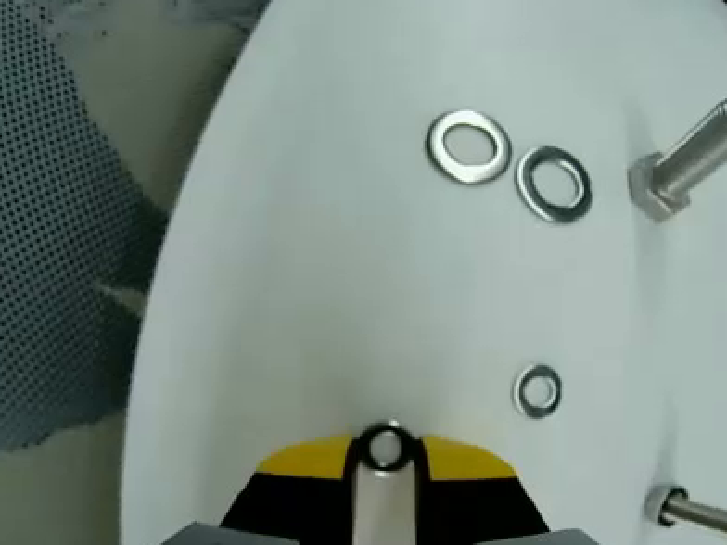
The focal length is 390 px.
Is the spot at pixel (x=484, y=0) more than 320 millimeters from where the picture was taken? Nope
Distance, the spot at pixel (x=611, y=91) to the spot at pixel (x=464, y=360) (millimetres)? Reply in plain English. The spot at pixel (x=464, y=360) lies at a distance from the spot at pixel (x=611, y=91) of about 159 millimeters.
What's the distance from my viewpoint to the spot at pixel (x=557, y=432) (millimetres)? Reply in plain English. Measured from the camera, the spot at pixel (x=557, y=432) is 120 millimeters away.
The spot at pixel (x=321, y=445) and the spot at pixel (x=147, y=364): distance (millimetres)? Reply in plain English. The distance of the spot at pixel (x=321, y=445) from the spot at pixel (x=147, y=364) is about 82 millimeters.
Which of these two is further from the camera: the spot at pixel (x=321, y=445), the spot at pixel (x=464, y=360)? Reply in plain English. Comparing how far the spot at pixel (x=321, y=445) and the spot at pixel (x=464, y=360) are from the camera, the farther is the spot at pixel (x=464, y=360).
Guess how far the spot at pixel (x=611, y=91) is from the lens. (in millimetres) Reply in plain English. The spot at pixel (x=611, y=91) has a depth from the camera of 160 millimeters.
